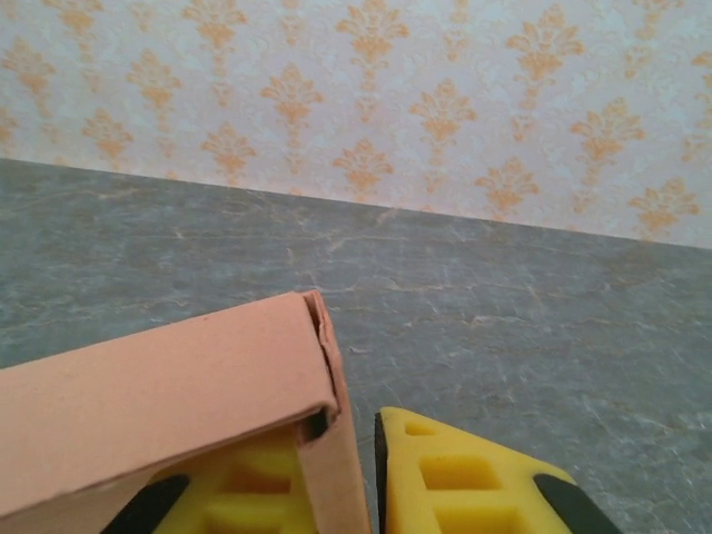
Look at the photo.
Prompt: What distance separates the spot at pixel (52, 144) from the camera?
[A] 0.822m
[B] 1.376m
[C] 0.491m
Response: C

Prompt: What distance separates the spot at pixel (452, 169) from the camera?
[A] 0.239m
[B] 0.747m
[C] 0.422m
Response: C

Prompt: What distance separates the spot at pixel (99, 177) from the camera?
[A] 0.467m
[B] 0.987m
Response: A

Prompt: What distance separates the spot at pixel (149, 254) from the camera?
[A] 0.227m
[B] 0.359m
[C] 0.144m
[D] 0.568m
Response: B

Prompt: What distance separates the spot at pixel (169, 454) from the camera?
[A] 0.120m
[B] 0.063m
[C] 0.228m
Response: B

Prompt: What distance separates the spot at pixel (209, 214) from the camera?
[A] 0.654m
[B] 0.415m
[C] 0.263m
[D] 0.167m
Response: B

